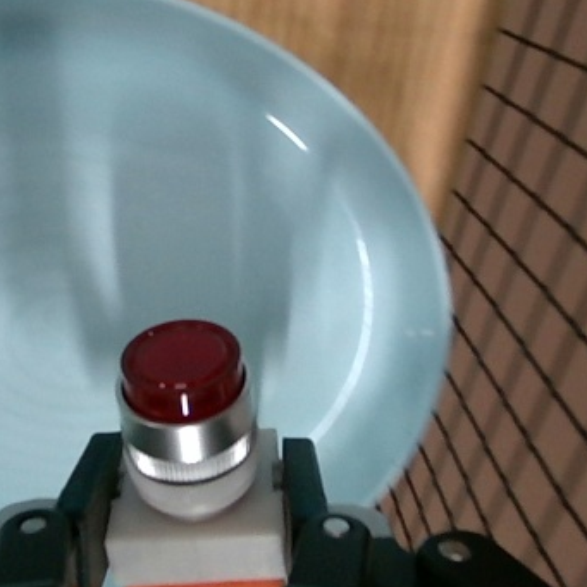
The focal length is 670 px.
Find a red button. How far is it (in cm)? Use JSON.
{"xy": [181, 367], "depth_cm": 12.4}
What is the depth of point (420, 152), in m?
0.16
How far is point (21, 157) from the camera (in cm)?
15.1
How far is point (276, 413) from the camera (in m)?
0.19
